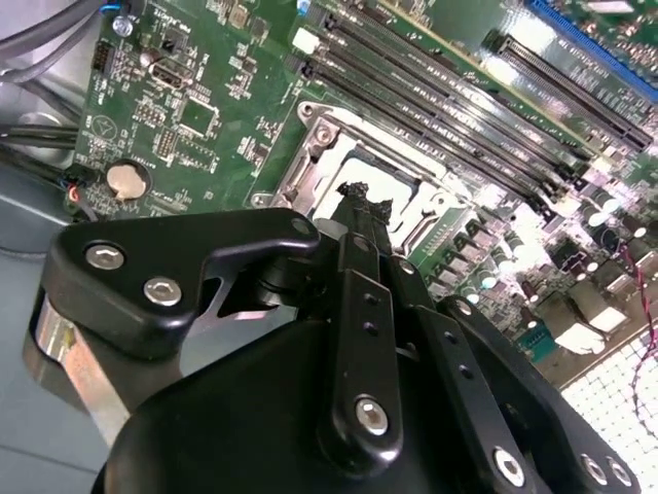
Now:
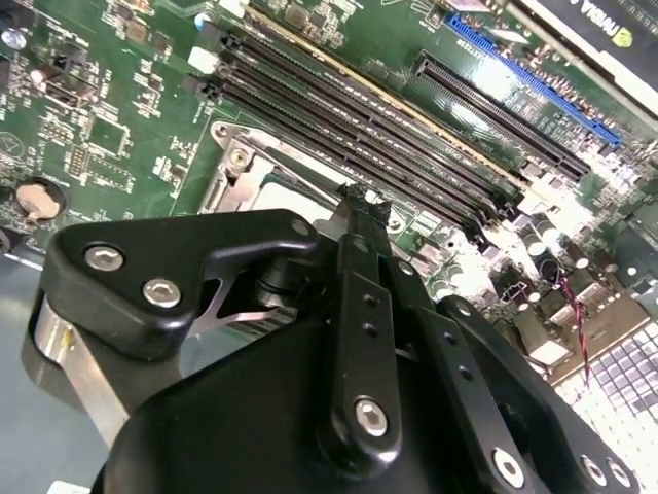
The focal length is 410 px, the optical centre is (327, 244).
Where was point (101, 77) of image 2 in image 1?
[198, 61]
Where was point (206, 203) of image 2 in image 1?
[287, 180]
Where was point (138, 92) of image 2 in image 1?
[231, 74]
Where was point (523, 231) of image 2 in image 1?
[583, 203]
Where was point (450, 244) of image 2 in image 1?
[513, 217]
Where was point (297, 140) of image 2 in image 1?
[378, 118]
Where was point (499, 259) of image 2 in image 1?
[556, 233]
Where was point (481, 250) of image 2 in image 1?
[548, 220]
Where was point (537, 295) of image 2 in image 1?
[595, 265]
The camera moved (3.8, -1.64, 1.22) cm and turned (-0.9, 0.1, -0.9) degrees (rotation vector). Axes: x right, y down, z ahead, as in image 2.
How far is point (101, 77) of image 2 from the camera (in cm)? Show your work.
Same point in image 1: (198, 61)
Lens distortion: small
Corrected for the turn = (198, 61) rotated by (0.9, -0.1, 0.9) degrees = (199, 51)
Shift in x = 199 − 101 = 98 px
Pixels from centre = 199 − 327 = -128 px
Depth = (focal length × move right − pixels from centre × move ahead) / shift = (410 × 3.8 − (-128) × 1.22) / 98 = (1558 − (-156.16)) / 98 = 1714.16 / 98 = 17.5 cm
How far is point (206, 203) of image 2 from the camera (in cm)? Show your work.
Same point in image 1: (287, 180)
Lens distortion: small
Corrected for the turn = (287, 180) rotated by (0.9, -0.1, 0.9) degrees = (287, 173)
Shift in x = 287 − 206 = 81 px
Pixels from centre = 287 − 327 = -40 px
Depth = (focal length × move right − pixels from centre × move ahead) / shift = (410 × 3.8 − (-40) × 1.22) / 81 = (1558 − (-48.8)) / 81 = 1606.8 / 81 = 19.8 cm
